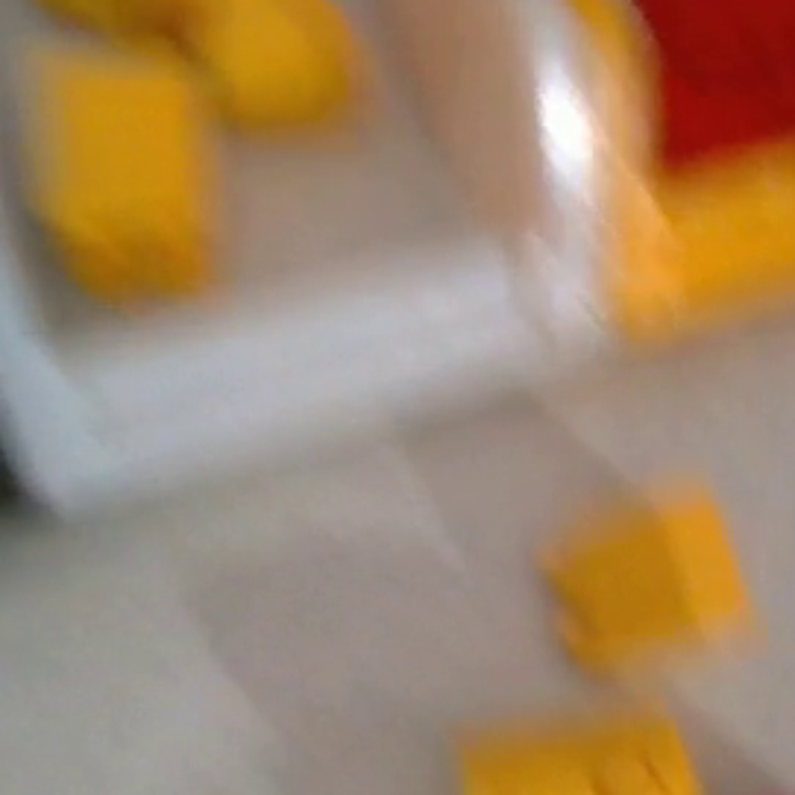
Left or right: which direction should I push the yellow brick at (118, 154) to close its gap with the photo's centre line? right
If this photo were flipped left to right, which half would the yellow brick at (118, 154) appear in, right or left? right
